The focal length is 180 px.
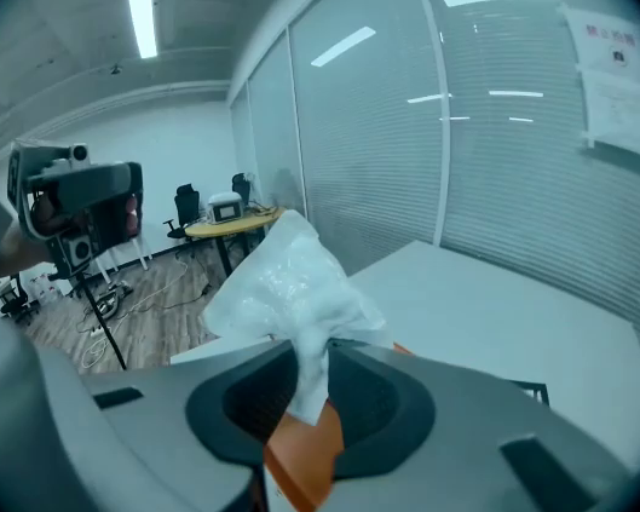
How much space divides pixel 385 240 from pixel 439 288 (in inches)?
21.76

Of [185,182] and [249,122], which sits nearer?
[249,122]

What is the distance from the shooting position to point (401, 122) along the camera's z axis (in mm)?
692

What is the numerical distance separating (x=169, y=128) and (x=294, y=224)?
3.821 metres

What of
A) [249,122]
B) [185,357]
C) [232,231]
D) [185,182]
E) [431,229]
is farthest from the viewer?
[185,182]

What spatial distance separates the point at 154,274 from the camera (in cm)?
220.7

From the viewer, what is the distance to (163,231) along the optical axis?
8.838 feet

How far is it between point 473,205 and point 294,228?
0.805 meters

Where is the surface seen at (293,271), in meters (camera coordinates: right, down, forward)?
(-0.016, 0.010, 0.112)

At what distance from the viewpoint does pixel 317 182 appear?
1.329 meters

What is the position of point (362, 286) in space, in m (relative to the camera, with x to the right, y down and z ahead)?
(0.129, 0.093, 0.550)

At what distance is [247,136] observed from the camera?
2.180 m

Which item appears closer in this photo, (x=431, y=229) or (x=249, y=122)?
(x=431, y=229)

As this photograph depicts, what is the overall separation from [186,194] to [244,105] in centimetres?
176.8

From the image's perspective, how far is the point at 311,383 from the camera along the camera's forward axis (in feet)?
0.330

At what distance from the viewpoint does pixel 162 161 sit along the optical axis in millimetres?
2273

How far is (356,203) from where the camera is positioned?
110.5cm

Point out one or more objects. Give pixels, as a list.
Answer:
- strip light [143, 16]
- paper notice [620, 76]
